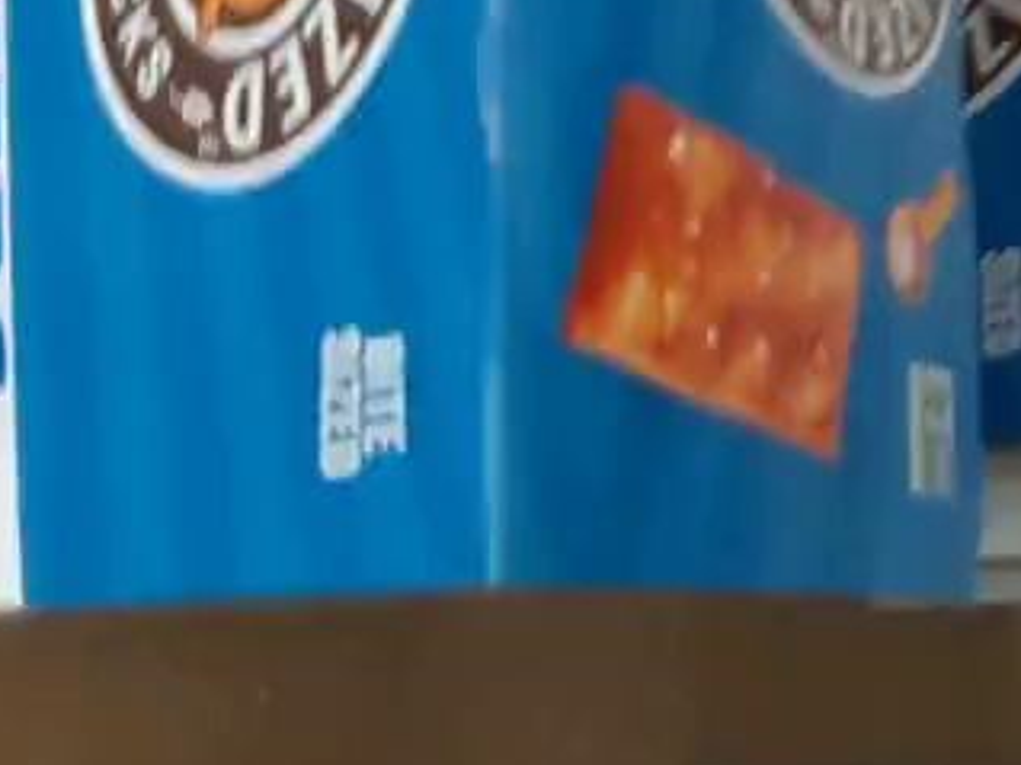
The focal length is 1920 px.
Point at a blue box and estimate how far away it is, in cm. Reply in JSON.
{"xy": [488, 196], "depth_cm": 16.4}
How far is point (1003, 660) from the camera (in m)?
0.596
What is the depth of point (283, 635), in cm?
41.2
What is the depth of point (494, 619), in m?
0.456
